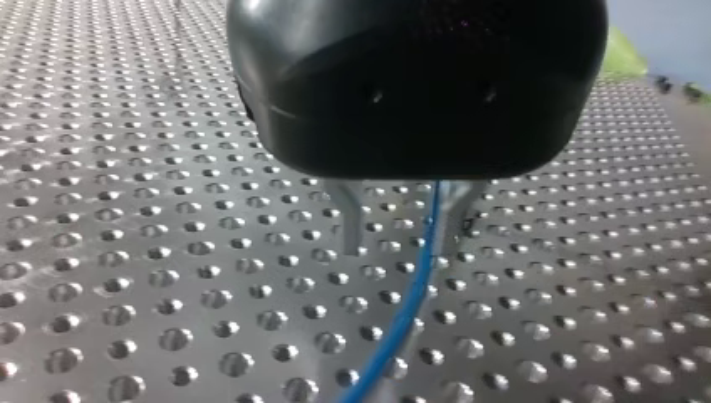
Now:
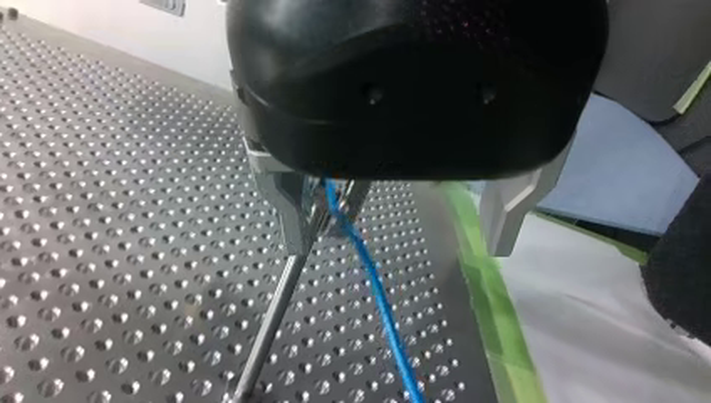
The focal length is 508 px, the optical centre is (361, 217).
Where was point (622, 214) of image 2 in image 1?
out of view
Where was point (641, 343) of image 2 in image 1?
out of view
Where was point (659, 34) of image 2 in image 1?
out of view
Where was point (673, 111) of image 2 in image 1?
out of view
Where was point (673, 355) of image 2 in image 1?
out of view
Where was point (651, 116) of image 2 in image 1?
out of view
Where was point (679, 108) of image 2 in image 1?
out of view
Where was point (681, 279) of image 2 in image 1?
out of view
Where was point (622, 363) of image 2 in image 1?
out of view
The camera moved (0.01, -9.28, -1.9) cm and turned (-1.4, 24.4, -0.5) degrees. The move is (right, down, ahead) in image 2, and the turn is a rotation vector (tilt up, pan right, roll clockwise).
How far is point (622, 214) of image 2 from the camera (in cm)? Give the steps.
In image 1: out of view, so can't triangulate
Depth ~ 75.7 cm
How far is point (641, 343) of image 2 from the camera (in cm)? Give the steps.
In image 1: out of view, so can't triangulate
Depth ~ 51.0 cm
